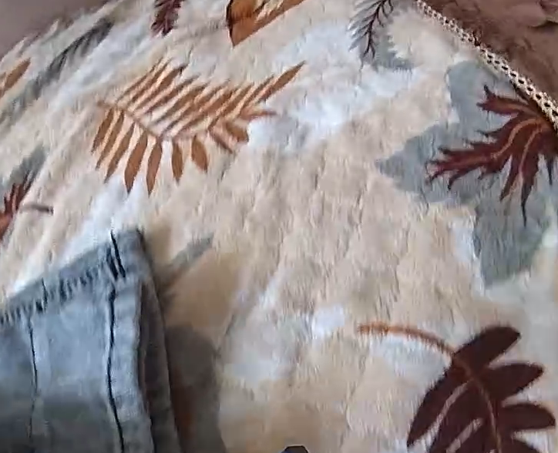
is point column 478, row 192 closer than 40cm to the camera yes
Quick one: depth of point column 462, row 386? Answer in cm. 16.1cm
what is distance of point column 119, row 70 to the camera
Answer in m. 0.387m
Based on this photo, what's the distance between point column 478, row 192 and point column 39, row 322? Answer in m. 0.228m
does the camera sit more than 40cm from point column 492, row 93 no
